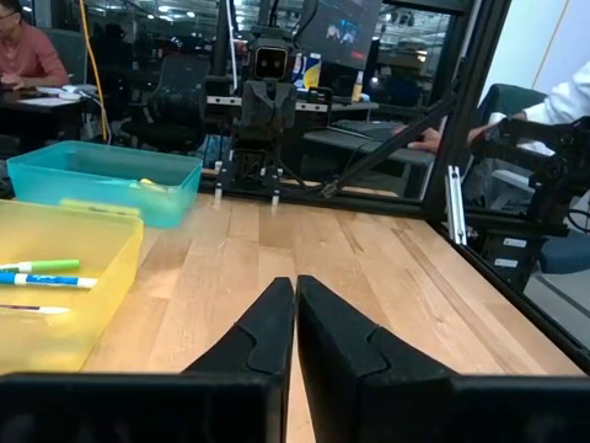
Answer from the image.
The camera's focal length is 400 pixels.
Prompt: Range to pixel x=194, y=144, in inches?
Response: Estimated at 117.3 inches.

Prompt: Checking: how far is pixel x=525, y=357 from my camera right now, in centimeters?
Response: That's 42.7 centimeters.

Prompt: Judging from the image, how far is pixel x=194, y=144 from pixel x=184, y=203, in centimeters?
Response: Around 250.3 centimeters, point to point.

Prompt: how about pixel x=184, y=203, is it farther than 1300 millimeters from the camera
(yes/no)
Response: No.

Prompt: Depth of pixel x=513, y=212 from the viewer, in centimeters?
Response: Maybe 88.2 centimeters.

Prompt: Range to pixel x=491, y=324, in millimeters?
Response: 479 millimeters or so.

